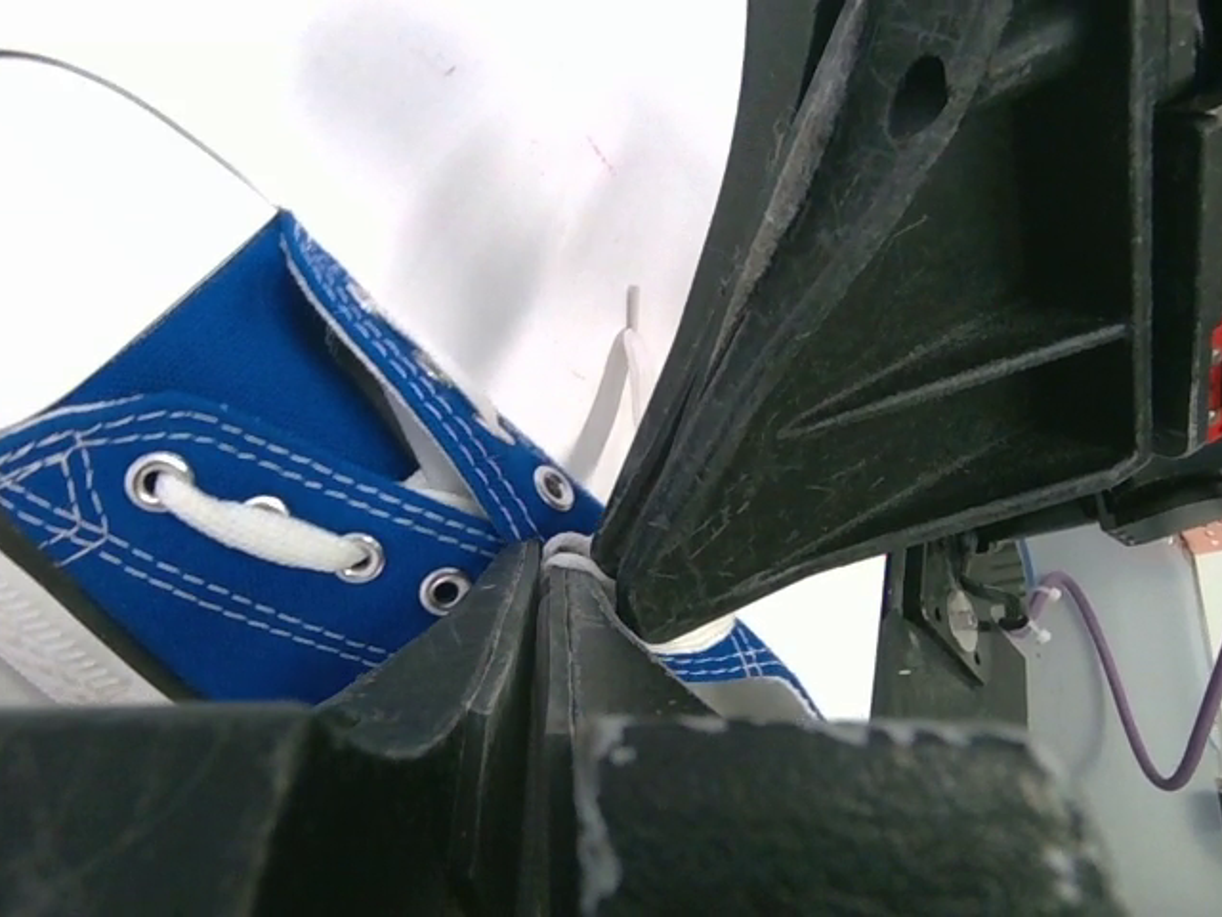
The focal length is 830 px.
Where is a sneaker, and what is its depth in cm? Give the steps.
Location: (199, 488)
Endpoints: (36, 687), (249, 188)
Span in pixels = √((249 - 36)² + (687 - 188)²) = 543 px
Actual span ≈ 9.2 cm
Distance = focal length · actual span / span in pixels = 830 · 9.2 / 543 = 14.1 cm
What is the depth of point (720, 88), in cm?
38.3
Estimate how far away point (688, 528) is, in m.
0.117
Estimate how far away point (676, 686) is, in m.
0.085
